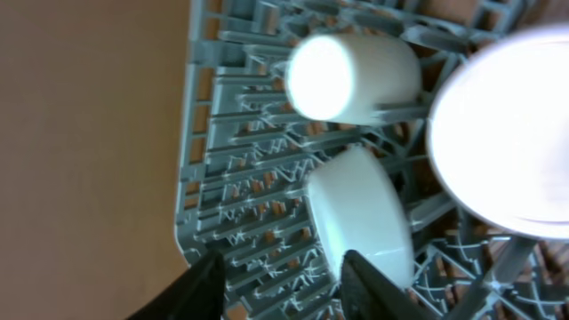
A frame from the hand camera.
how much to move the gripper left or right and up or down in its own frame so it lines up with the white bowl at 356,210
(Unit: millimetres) 50 millimetres right, 42 millimetres down
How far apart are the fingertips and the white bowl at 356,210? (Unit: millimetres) 113 millimetres
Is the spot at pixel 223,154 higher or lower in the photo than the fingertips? higher
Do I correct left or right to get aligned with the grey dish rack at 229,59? left
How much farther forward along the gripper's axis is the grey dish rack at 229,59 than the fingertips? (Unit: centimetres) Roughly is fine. 35 centimetres
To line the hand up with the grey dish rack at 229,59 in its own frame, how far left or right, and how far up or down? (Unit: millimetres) 74 millimetres left, 32 millimetres up
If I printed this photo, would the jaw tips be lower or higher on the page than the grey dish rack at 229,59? lower
